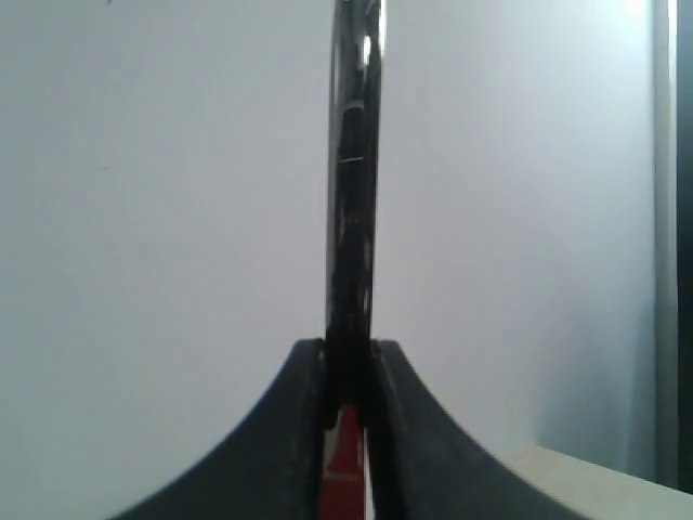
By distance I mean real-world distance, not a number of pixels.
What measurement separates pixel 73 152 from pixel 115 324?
0.115 m

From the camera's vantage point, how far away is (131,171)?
0.359 m

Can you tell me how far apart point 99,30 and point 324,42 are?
0.187 m

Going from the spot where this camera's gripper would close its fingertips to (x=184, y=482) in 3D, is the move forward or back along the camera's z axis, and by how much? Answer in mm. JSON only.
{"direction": "back", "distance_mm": 54}

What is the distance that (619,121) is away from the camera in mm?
907

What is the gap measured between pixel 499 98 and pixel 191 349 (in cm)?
48.3

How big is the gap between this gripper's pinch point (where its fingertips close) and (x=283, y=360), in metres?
0.347

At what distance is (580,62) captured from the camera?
0.804 metres

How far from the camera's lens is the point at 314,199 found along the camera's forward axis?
46.8cm

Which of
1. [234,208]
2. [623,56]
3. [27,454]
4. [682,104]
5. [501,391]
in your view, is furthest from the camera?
[682,104]

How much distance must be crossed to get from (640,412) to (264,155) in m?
0.957

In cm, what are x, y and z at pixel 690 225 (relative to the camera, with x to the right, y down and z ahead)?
(66.0, -1.9, 102.8)

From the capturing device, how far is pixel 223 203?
40.8cm

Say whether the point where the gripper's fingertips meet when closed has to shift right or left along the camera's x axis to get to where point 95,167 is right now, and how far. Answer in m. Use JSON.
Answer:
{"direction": "left", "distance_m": 0.160}

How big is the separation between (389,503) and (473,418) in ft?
2.039

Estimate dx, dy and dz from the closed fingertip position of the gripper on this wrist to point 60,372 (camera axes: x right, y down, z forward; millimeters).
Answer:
(-179, 53, 217)

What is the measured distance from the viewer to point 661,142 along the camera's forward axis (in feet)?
3.270

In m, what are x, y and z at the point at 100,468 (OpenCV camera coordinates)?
(-0.162, 0.154, 0.358)

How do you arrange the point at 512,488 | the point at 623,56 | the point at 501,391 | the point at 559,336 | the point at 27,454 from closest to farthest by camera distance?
1. the point at 512,488
2. the point at 27,454
3. the point at 501,391
4. the point at 559,336
5. the point at 623,56

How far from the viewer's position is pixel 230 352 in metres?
0.419

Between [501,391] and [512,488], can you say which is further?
[501,391]

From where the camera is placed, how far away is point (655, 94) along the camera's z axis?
3.246 feet

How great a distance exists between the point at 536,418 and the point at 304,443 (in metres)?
0.775

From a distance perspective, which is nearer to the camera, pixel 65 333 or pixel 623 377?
pixel 65 333

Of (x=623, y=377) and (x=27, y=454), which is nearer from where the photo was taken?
(x=27, y=454)

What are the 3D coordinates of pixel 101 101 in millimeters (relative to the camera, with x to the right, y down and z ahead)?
(-155, -86, 342)

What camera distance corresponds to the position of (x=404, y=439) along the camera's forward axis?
78 millimetres
